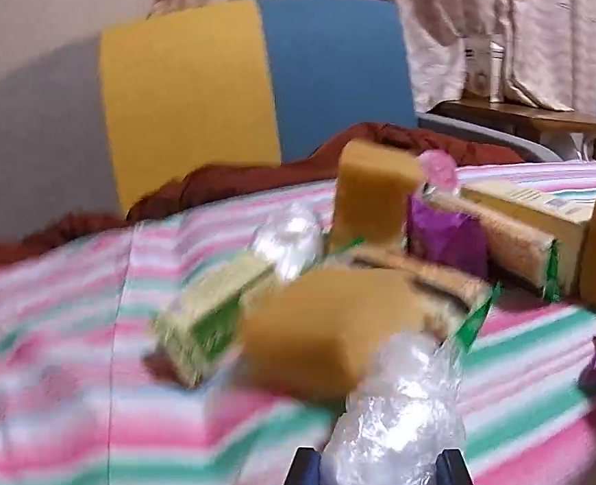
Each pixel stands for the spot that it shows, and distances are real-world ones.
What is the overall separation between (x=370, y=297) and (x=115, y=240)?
1.011 feet

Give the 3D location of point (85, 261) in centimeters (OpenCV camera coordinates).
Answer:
(-19.9, 0.6, 35.8)

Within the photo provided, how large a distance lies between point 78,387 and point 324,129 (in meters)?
0.881

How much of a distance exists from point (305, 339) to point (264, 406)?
0.038m

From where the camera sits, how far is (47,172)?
826 mm

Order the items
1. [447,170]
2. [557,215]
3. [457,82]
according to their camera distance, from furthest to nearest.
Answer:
1. [457,82]
2. [447,170]
3. [557,215]

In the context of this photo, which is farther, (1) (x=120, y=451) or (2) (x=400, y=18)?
(2) (x=400, y=18)

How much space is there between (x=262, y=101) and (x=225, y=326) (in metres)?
0.816

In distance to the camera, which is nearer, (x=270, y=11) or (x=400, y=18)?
(x=270, y=11)

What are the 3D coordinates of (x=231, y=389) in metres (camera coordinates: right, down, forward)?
(-0.032, 0.067, 0.187)

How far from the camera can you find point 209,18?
2.903ft

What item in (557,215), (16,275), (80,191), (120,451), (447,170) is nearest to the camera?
(120,451)

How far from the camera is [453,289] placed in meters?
0.206

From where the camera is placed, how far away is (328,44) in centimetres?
96.2

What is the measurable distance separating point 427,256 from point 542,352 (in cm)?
8.7

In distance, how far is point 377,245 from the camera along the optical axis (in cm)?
28.1

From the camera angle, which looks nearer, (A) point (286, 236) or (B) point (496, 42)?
(A) point (286, 236)

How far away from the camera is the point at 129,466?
0.146 meters

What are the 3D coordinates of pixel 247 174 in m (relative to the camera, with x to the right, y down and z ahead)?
(-0.059, -0.079, 0.480)

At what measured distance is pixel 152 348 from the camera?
22.5 centimetres

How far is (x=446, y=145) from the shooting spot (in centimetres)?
73.9

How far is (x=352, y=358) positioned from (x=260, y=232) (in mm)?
132

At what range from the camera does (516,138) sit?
30.40 inches
